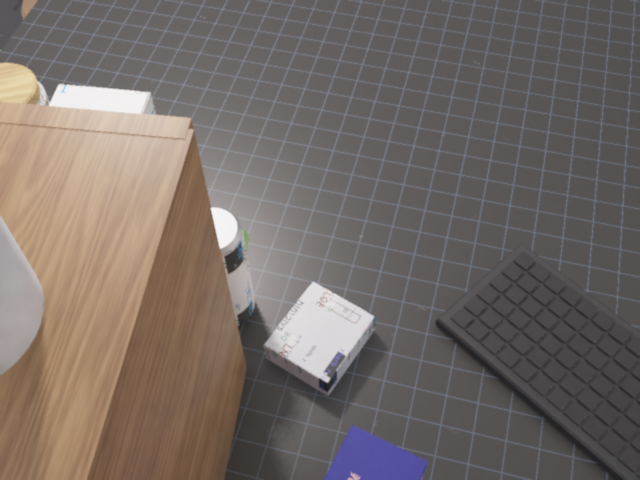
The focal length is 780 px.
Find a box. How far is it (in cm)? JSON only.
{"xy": [319, 338], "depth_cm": 72.2}
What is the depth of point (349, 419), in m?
0.707
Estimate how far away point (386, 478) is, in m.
0.602
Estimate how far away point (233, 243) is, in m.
0.659
